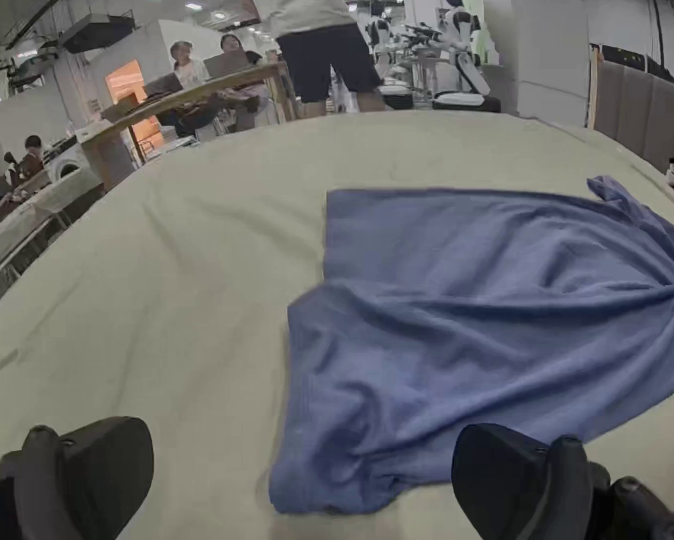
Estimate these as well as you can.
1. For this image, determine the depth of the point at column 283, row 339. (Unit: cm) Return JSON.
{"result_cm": 21}
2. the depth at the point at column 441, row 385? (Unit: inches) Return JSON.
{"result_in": 6}
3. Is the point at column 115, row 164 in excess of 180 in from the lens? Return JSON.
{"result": false}
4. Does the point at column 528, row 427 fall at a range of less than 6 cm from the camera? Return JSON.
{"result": false}
